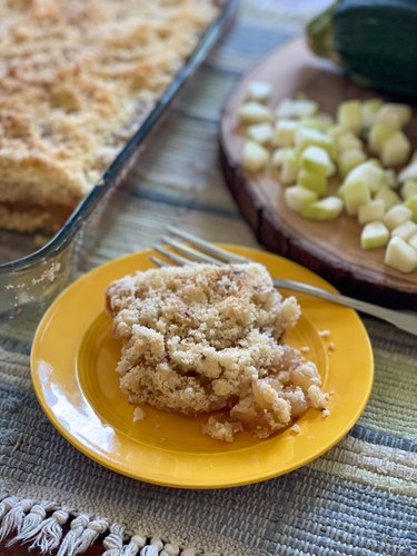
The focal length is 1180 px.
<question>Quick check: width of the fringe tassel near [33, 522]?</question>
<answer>0.9 centimetres, roughly.</answer>
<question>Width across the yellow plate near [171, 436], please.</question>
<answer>Something like 17.3 centimetres.</answer>
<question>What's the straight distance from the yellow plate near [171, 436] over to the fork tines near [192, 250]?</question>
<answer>Close to 14.1 centimetres.</answer>
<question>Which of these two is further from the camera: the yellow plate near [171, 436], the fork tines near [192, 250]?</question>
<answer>That would be the fork tines.</answer>
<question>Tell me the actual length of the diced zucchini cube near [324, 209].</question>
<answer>Maybe 2.6 centimetres.</answer>
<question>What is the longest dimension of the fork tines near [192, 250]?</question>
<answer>It measures roughly 5.7 centimetres.</answer>
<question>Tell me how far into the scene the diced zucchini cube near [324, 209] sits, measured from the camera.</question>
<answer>Around 72.0 centimetres.</answer>
